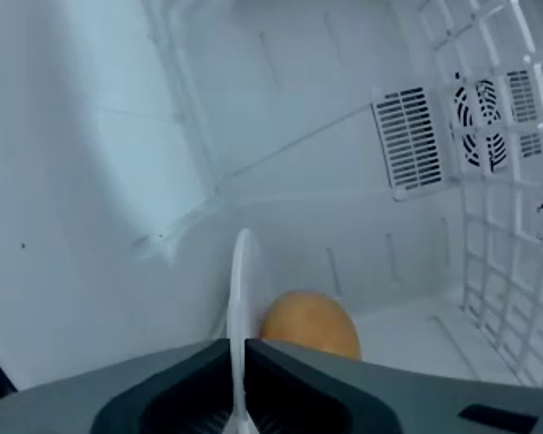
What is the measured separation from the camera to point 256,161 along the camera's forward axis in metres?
0.210

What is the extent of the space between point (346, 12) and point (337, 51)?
0.126 ft

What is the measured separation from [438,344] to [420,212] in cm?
11.7

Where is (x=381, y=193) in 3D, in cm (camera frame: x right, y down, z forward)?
(9.9, -2.1, 21.5)

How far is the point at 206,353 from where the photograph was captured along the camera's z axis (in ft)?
0.287

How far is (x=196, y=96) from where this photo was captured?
19.1 centimetres

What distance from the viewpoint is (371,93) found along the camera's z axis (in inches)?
7.64

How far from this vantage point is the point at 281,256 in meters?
0.233

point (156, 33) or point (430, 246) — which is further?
point (430, 246)

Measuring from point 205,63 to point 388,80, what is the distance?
15.8cm

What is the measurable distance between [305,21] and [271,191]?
0.500 ft

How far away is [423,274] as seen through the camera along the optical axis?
0.755 ft

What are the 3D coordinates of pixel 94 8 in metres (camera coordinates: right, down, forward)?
(-0.075, -0.096, 0.072)

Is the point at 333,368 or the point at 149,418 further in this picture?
the point at 333,368

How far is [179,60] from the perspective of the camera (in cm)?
16.9

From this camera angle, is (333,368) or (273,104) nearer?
(333,368)

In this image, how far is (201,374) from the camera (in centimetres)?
7.5
